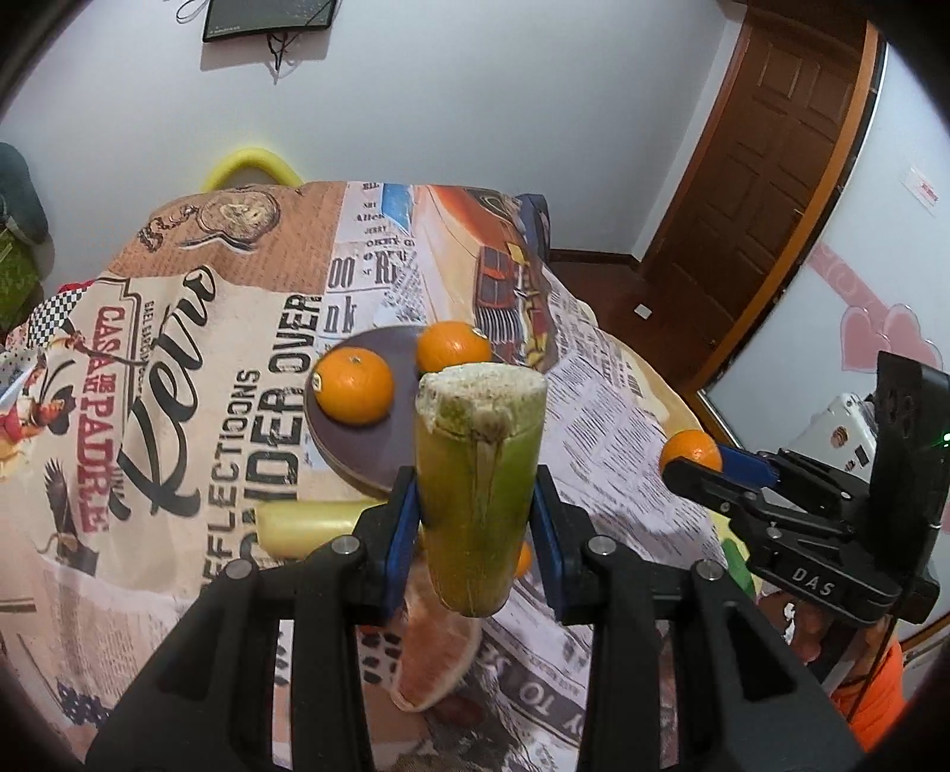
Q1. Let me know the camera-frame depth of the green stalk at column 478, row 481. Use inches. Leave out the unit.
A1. 3.2

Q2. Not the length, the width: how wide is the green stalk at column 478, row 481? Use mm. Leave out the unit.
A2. 30

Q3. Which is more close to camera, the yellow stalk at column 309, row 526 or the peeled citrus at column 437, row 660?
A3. peeled citrus

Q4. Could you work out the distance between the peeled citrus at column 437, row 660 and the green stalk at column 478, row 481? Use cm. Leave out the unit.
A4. 15.8

